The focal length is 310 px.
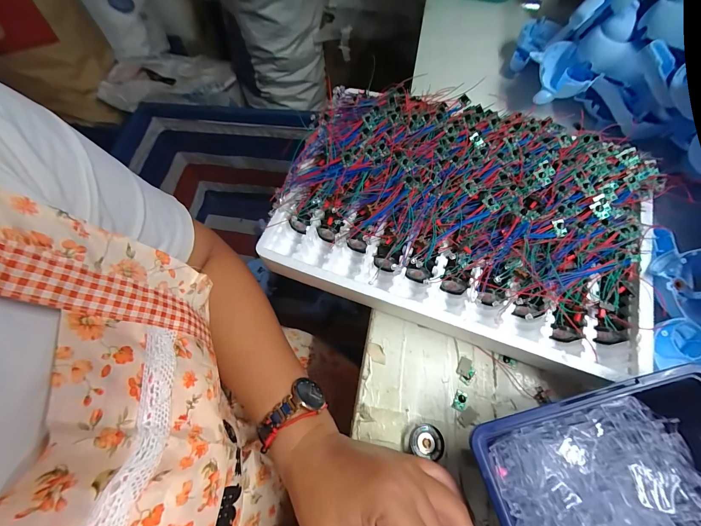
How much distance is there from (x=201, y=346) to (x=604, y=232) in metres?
0.34

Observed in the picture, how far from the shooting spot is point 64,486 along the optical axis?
0.12 metres

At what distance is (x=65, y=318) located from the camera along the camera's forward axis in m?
0.14

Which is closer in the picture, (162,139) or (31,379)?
(31,379)

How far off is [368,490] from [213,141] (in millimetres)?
1029

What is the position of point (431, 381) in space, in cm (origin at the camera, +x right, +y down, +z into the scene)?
(7.3, 10.8, 28.0)

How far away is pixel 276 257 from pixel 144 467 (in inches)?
7.27

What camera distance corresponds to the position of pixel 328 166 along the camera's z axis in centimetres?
30.5

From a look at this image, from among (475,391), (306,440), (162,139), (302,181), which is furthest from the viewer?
(162,139)

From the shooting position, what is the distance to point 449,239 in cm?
28.8

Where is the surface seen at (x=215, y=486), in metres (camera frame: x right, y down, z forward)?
(-0.074, 0.123, 0.170)

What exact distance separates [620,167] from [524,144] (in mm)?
85

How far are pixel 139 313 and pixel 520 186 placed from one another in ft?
1.03

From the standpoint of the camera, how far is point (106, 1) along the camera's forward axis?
104.4cm

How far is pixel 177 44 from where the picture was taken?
1.25 meters

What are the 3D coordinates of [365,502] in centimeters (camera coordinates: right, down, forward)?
(0.9, 13.8, 17.8)

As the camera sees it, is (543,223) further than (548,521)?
Yes

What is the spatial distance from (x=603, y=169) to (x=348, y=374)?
35.6 cm

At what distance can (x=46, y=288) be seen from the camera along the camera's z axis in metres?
0.13

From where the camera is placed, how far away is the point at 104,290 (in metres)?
0.15

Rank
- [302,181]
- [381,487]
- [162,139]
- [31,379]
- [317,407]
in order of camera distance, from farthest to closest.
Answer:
[162,139], [302,181], [317,407], [381,487], [31,379]

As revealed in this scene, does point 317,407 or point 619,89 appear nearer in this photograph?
point 317,407

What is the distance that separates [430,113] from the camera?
32.1 centimetres
